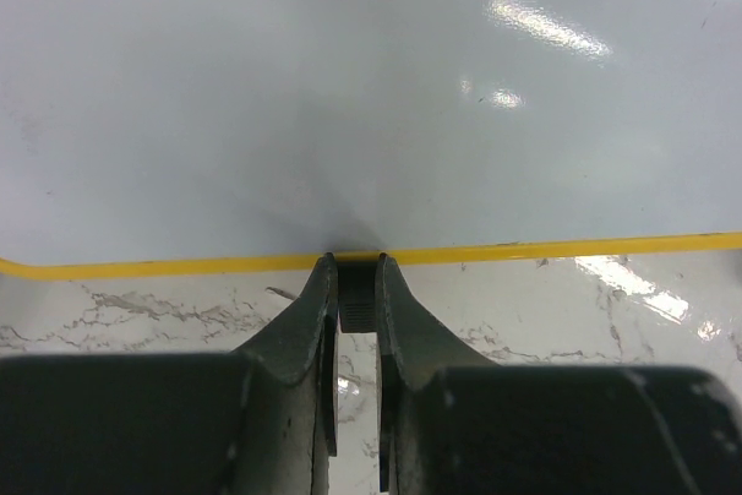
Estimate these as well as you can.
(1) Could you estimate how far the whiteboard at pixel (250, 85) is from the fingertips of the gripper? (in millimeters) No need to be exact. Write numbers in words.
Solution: Sixty-three millimetres
